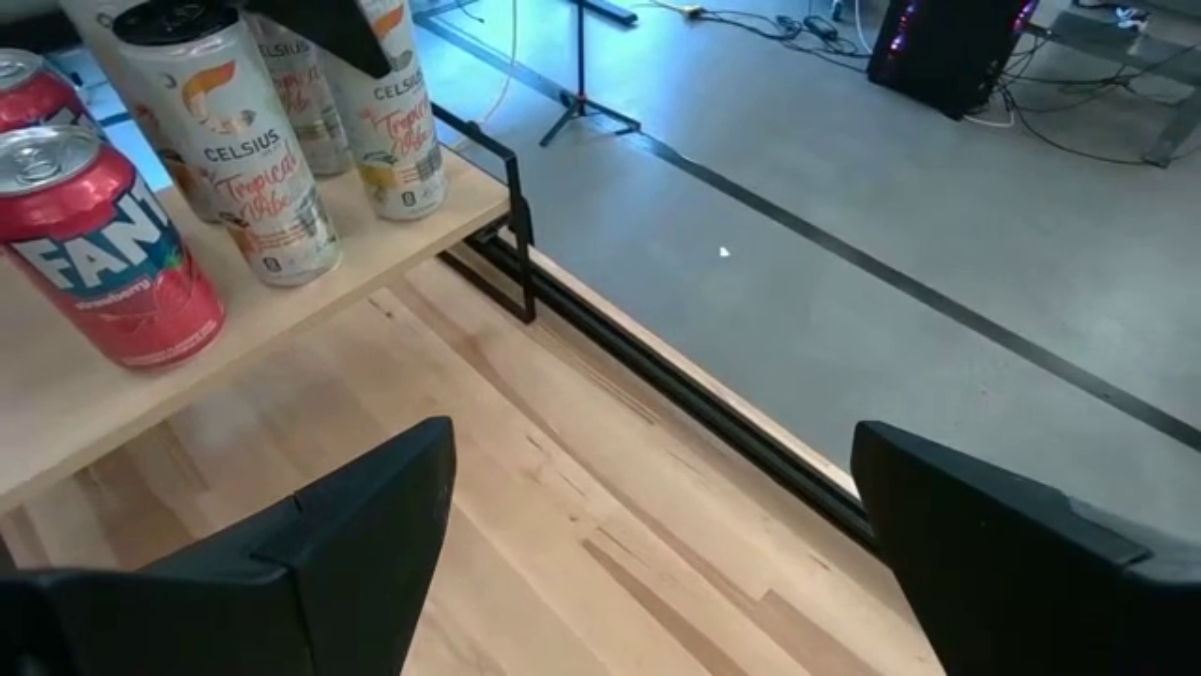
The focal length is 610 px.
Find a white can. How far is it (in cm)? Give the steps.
Position in the image: (385, 109)
Edges: (345, 119), (429, 99)
Size in the image = √((429 - 345)² + (119 - 99)²) = 86 px
True size ≈ 5.3 cm
Distance = focal length × true size / size in the image = 610 × 5.3 / 86 = 37.6 cm
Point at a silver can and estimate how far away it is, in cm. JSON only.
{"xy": [289, 53], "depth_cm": 38.7}
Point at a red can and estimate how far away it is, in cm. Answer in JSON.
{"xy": [89, 235], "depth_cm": 26.9}
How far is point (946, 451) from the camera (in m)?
0.091
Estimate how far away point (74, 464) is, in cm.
31.3
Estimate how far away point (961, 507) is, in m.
0.080
